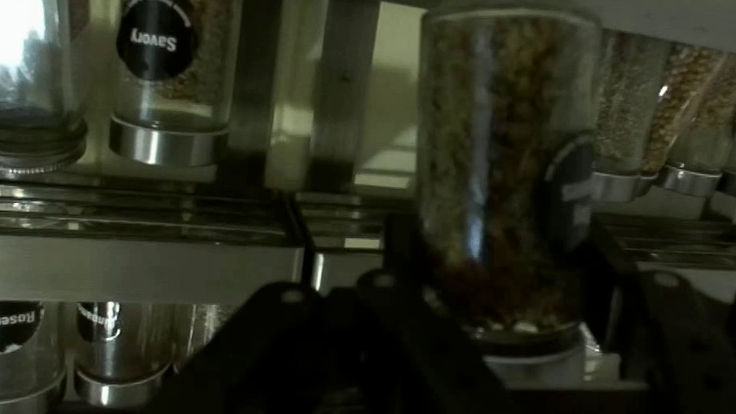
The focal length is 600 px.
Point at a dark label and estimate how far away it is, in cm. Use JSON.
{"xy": [157, 40], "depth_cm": 21.1}
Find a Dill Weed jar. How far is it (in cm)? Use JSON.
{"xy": [509, 56], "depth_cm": 13.4}
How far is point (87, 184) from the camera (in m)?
0.289
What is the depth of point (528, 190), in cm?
13.8
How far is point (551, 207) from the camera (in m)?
0.139
